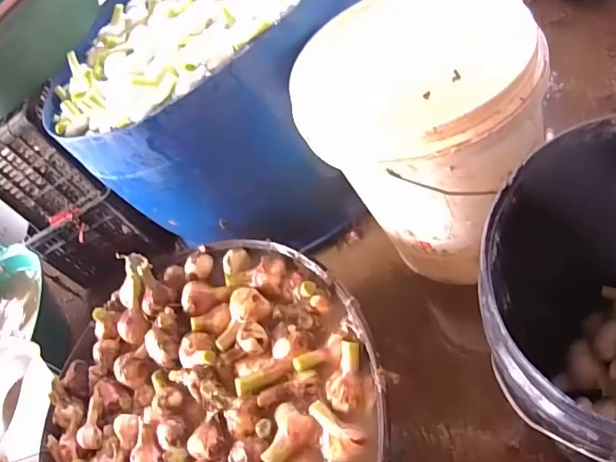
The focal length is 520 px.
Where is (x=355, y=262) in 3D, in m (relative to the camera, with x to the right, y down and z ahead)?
(0.084, 0.055, 0.917)

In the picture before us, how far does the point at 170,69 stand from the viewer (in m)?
0.687

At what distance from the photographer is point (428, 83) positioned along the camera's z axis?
81.8 centimetres

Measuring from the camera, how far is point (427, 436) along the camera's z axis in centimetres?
68.8

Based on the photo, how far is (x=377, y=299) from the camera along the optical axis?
882mm

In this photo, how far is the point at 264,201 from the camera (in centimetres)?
88.1

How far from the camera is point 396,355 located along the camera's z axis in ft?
2.640

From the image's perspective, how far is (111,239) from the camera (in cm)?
113.3

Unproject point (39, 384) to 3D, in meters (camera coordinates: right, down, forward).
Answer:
(-0.484, 0.252, 0.795)

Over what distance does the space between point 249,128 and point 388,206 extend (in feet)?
0.758

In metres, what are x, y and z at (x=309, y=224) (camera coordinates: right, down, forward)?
(0.002, -0.012, 0.951)

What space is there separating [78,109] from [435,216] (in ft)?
2.066

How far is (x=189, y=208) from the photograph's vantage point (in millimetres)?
840

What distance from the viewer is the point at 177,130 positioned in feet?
2.273
